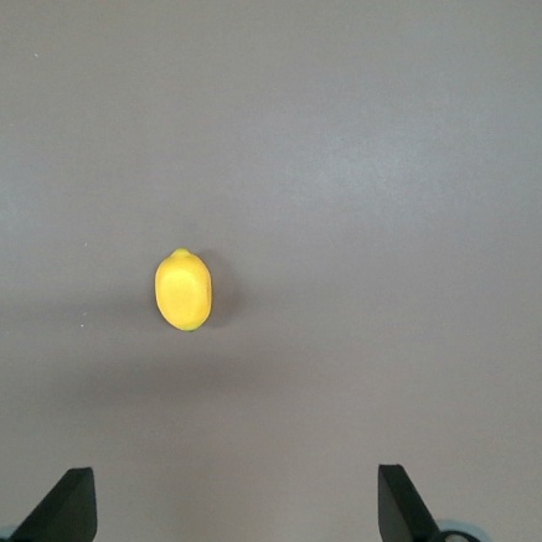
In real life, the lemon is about 9.0 centimeters long.
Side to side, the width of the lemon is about 6.0 centimeters.
